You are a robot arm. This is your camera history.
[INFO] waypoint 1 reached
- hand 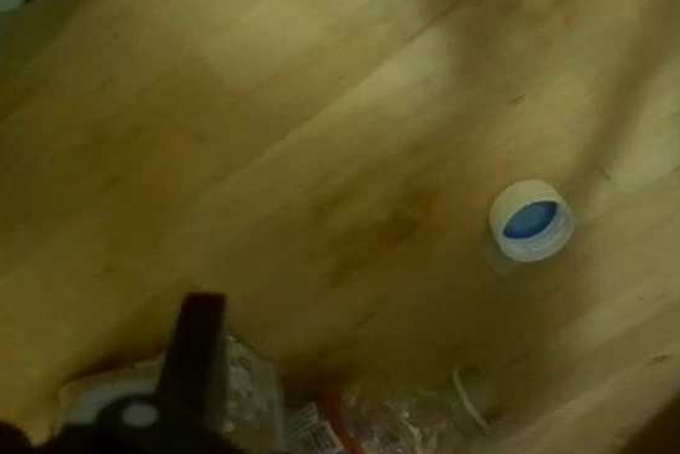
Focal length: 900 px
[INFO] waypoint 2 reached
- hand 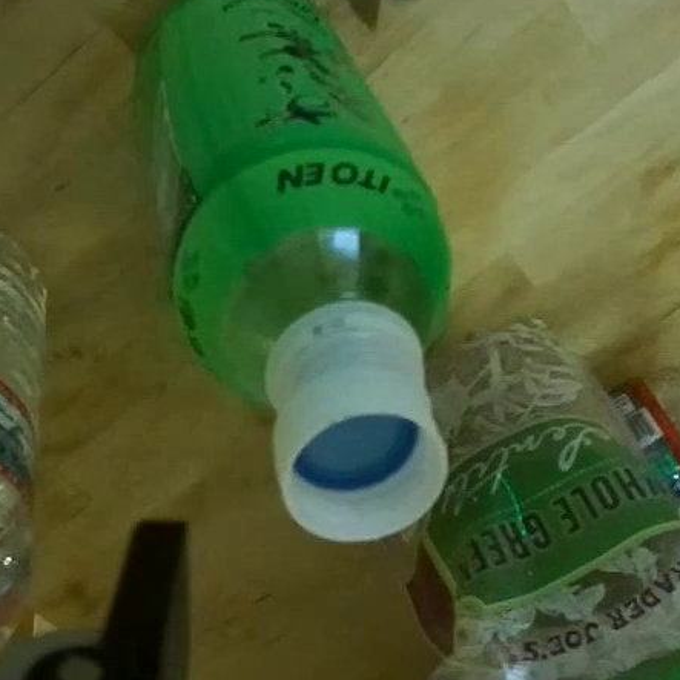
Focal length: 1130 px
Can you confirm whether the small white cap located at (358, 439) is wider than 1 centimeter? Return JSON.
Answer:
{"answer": true}
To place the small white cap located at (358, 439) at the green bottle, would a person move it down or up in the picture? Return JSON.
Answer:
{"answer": "up"}
